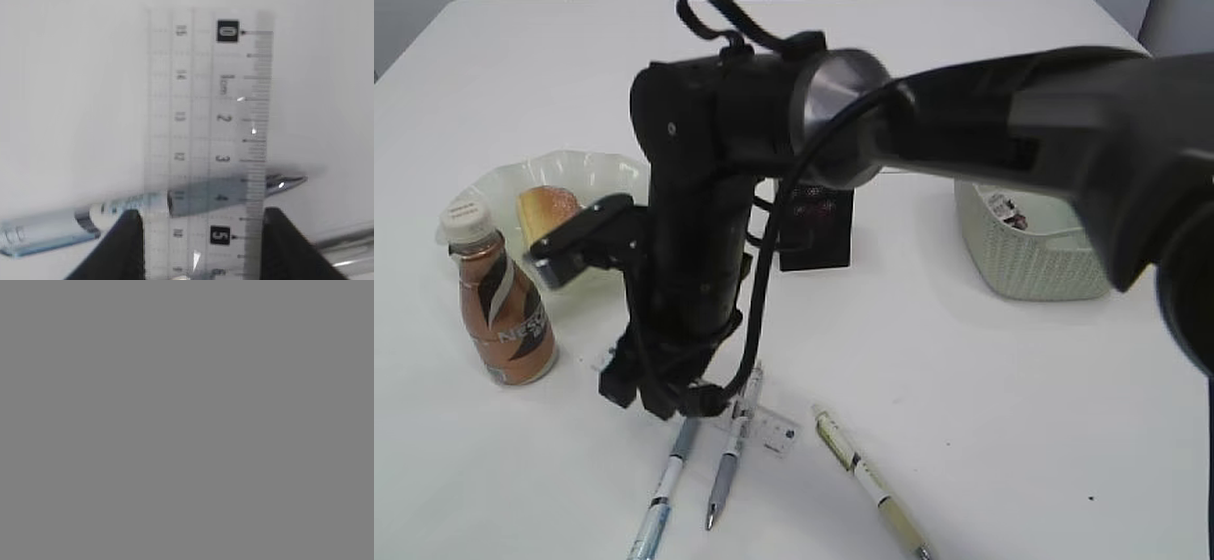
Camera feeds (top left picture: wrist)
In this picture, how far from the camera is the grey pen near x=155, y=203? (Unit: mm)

The camera is 173 mm from the grey pen near x=155, y=203.

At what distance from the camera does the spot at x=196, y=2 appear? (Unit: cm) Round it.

Roughly 16 cm.

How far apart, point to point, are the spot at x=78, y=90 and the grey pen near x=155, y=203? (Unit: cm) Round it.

About 5 cm.

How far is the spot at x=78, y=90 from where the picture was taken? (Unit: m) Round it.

Estimated at 0.18 m.

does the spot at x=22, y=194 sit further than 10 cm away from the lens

yes

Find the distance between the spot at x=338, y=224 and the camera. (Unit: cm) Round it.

17 cm, roughly.

